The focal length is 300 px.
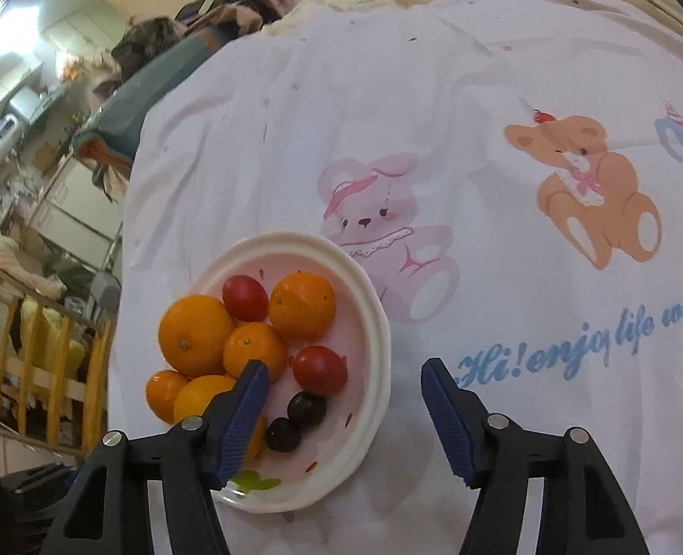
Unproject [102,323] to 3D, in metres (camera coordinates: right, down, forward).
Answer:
(-1.197, 0.213, 1.112)

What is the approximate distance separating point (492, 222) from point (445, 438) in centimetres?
12.9

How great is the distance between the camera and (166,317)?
0.617 feet

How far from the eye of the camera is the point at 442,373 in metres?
0.097

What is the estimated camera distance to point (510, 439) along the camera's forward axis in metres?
0.062

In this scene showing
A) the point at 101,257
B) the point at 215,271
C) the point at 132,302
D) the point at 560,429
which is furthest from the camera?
the point at 101,257

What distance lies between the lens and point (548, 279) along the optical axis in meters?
0.128

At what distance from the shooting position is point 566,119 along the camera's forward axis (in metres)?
0.160

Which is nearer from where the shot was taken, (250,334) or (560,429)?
(560,429)

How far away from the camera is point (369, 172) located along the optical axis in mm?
227

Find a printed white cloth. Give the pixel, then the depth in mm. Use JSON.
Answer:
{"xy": [500, 113], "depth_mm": 189}

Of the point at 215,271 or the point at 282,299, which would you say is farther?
the point at 215,271

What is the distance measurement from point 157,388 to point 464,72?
1.265ft

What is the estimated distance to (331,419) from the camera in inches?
6.45

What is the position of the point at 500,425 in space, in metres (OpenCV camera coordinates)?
(0.046, 0.042, 0.068)

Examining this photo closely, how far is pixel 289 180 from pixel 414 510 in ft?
0.891

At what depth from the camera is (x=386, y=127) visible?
24.2 cm
